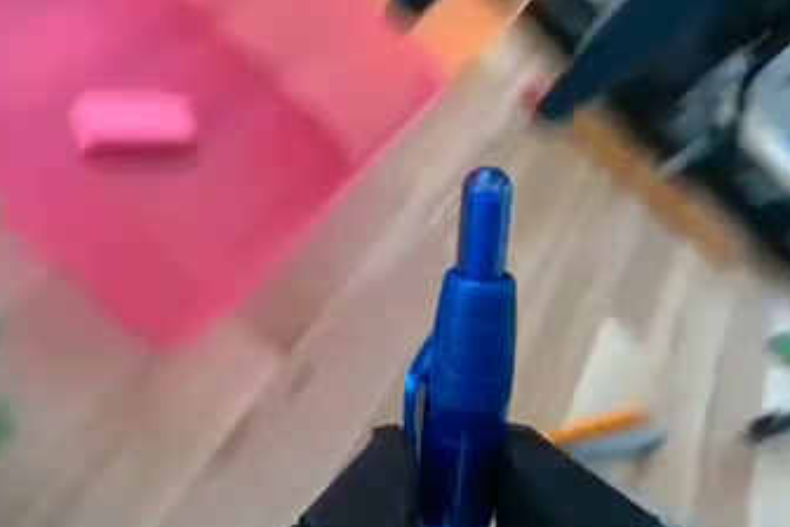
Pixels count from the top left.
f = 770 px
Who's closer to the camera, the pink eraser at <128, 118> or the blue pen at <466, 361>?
The blue pen is nearer.
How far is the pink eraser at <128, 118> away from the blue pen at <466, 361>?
Straight line: 28.2 centimetres.
